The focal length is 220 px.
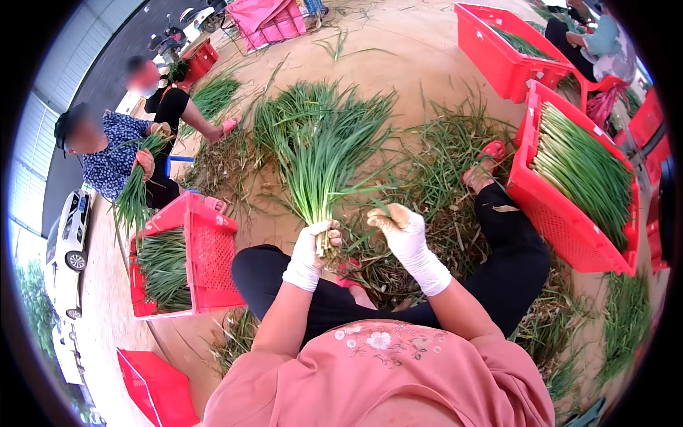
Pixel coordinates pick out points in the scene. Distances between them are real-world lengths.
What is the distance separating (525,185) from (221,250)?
102.1cm

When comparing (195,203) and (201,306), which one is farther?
(195,203)

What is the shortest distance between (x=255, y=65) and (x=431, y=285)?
175.9cm

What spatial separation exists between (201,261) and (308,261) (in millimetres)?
497

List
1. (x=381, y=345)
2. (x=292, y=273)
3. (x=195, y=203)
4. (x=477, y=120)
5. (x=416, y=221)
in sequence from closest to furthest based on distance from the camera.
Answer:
(x=381, y=345) → (x=416, y=221) → (x=292, y=273) → (x=195, y=203) → (x=477, y=120)

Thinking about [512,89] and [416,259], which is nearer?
[416,259]

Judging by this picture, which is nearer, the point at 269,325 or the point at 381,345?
the point at 381,345

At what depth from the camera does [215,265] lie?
0.694m

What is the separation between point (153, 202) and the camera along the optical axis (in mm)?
584

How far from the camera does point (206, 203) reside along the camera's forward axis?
0.907m

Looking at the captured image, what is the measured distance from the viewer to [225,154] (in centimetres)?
102.6

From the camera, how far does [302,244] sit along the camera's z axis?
16.00 inches

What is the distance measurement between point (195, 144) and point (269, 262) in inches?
49.02

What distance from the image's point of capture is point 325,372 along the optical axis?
0.205m

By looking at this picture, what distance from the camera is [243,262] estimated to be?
469mm

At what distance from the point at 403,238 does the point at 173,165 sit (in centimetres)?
169.1

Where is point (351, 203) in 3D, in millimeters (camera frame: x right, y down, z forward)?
(33, -32, 788)

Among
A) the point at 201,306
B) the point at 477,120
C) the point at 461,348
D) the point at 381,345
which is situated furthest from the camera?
the point at 477,120

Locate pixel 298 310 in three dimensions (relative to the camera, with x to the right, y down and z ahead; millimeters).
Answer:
(-80, 179, 367)

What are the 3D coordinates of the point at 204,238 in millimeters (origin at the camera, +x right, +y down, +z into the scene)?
(-508, 97, 691)

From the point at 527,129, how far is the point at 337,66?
104.0cm

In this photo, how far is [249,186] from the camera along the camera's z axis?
933 millimetres

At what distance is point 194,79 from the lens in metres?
1.545
